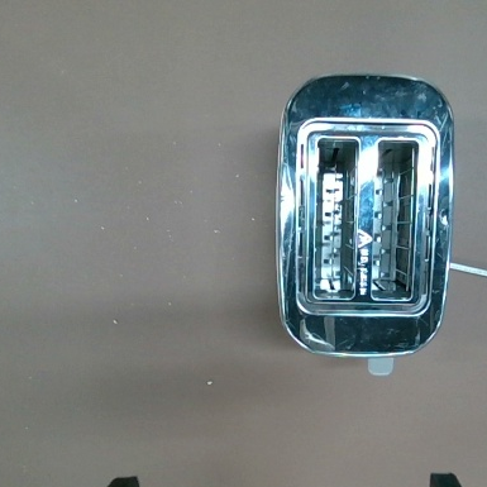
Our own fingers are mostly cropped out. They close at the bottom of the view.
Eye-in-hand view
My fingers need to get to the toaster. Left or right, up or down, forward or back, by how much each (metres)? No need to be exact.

right 0.06 m, up 0.11 m, forward 0.28 m

